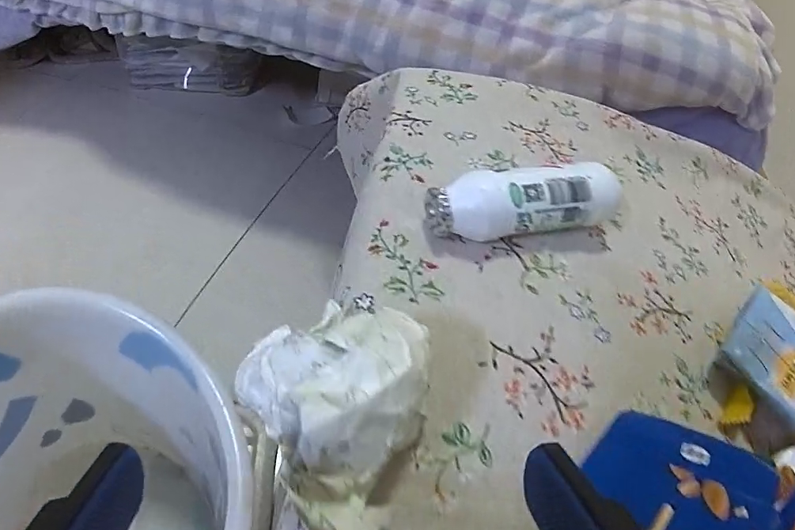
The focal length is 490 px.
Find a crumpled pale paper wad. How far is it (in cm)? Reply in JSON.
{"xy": [341, 408], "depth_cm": 13.8}
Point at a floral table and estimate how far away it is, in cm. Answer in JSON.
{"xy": [511, 309], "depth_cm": 22.5}
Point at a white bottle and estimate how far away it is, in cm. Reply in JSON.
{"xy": [527, 202], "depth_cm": 23.0}
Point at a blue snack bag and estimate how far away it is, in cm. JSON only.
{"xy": [693, 483], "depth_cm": 14.3}
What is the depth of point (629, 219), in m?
0.28
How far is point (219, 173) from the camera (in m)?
0.72
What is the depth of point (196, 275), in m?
0.61
